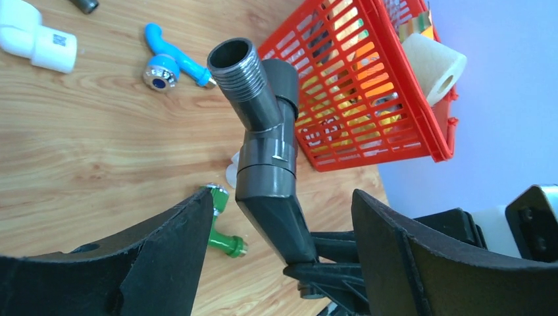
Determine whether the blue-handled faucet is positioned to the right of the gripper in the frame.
no
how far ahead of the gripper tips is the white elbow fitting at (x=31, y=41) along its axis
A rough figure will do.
15 centimetres
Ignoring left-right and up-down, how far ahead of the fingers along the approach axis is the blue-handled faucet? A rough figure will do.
23 centimetres
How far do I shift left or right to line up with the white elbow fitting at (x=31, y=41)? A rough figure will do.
22 centimetres left
